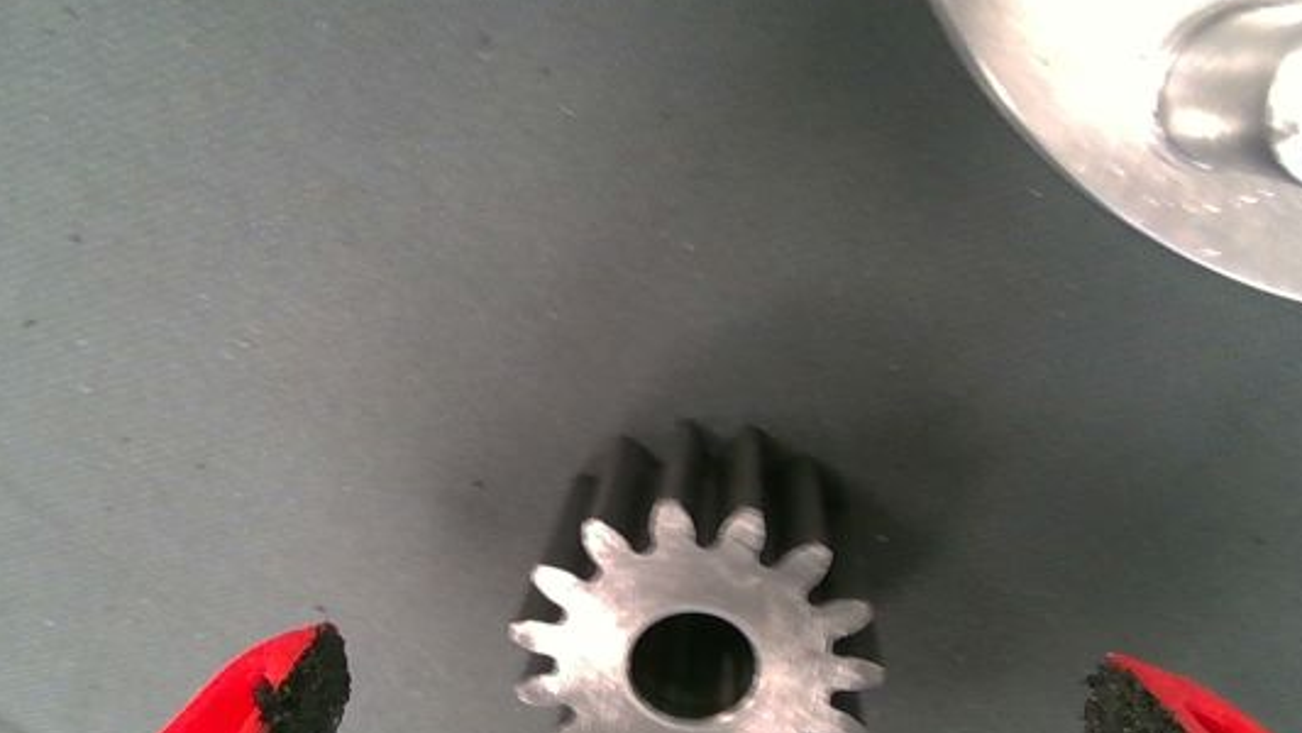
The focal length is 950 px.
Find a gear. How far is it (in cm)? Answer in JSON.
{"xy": [694, 663], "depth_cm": 11.5}
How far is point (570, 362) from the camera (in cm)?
12.0
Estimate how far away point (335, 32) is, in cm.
10.8
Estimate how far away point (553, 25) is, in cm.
10.5
